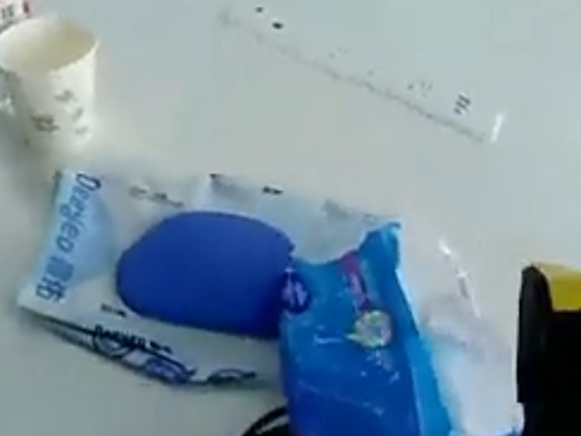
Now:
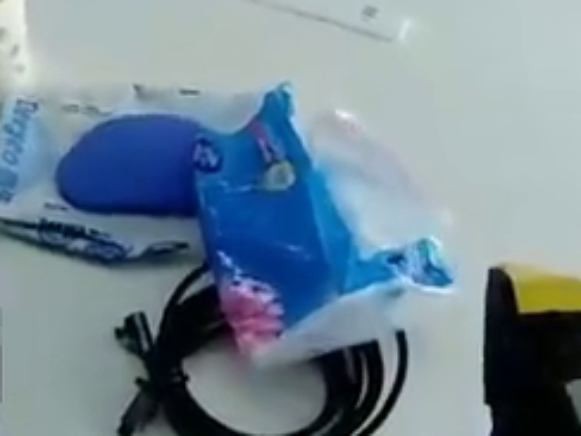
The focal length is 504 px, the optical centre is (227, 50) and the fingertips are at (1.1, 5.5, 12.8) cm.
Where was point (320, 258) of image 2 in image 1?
out of view
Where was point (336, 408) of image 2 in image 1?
out of view
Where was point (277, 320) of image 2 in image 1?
out of view
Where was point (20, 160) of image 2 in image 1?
[76, 247]
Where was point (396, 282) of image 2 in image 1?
out of view
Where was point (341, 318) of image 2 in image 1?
out of view
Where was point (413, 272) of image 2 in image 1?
out of view
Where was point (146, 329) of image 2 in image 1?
out of view
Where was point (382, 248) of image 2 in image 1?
out of view
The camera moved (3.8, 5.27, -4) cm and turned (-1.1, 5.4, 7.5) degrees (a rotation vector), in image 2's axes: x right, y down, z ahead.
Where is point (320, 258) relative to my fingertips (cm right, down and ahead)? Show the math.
Match in image 1: out of view, so can't triangulate
Depth by eye ≈ 18.7 cm
Right of the camera ≈ 3.7 cm
Down from the camera ≈ 8.3 cm
Offset = (right, down, depth) - fingertips = (3.7, 8.3, 18.7) - (1.1, 5.5, 12.8) = (2.6, 2.8, 5.9) cm
Would the fingertips close on that exact spot? no
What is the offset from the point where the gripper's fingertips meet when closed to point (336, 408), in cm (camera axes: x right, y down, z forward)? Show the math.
Match in image 1: out of view, so can't triangulate
Depth by eye ≈ 18.3 cm
Right of the camera ≈ 5.0 cm
Down from the camera ≈ 16.4 cm
Offset = (right, down, depth) - fingertips = (5.0, 16.4, 18.3) - (1.1, 5.5, 12.8) = (3.9, 10.9, 5.5) cm
Would the fingertips close on that exact spot? no
